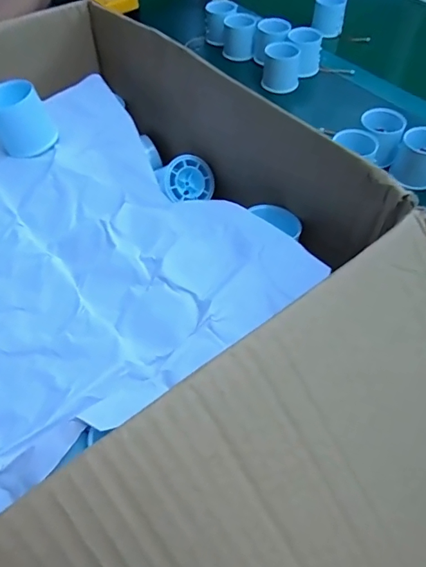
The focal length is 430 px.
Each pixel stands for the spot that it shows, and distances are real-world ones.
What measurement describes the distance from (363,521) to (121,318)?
20.4 centimetres

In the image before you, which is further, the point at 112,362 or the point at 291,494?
the point at 112,362

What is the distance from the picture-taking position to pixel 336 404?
221 mm

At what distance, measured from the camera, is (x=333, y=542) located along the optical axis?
21.4 centimetres

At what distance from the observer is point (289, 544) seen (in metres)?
0.203

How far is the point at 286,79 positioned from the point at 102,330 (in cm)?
50.2

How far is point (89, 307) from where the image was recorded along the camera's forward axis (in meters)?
0.331

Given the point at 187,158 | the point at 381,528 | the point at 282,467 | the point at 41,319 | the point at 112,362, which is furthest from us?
the point at 187,158

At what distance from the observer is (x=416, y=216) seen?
0.263 metres

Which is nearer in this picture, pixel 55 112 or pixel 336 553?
pixel 336 553

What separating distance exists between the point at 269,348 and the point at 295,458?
0.180 ft

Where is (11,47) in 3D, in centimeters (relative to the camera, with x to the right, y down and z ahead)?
(-21.1, -24.6, 44.7)

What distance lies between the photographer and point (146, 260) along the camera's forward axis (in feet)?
1.135

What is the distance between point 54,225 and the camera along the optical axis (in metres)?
0.383

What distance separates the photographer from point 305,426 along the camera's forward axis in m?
0.213

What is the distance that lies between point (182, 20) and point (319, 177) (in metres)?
0.733

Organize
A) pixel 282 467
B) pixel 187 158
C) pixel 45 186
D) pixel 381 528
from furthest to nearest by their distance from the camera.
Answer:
pixel 187 158 > pixel 45 186 > pixel 381 528 > pixel 282 467

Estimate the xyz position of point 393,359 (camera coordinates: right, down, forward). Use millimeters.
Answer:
(101, 42, 240)

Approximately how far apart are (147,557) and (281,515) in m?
0.065

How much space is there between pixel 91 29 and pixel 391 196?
39.0 centimetres

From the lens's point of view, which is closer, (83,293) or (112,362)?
(112,362)

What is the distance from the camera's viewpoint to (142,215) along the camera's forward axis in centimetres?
37.1

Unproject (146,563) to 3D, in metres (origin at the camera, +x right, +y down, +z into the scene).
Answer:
(-0.027, 0.115, 0.176)
